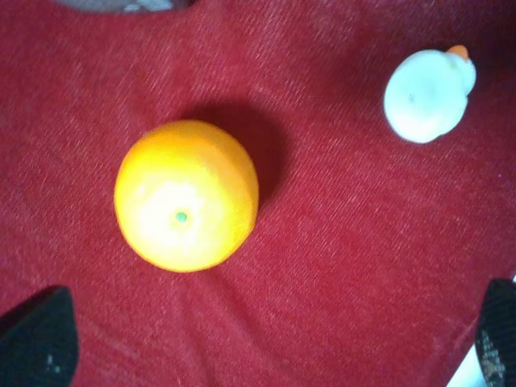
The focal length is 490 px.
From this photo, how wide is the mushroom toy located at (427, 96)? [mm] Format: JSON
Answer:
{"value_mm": 43}
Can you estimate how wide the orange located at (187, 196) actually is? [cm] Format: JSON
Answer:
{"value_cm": 7.3}
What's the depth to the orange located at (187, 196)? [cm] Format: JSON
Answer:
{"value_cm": 23.3}
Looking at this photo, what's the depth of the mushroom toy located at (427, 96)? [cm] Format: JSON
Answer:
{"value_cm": 26.3}
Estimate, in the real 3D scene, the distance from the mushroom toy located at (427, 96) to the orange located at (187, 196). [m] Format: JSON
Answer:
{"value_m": 0.138}
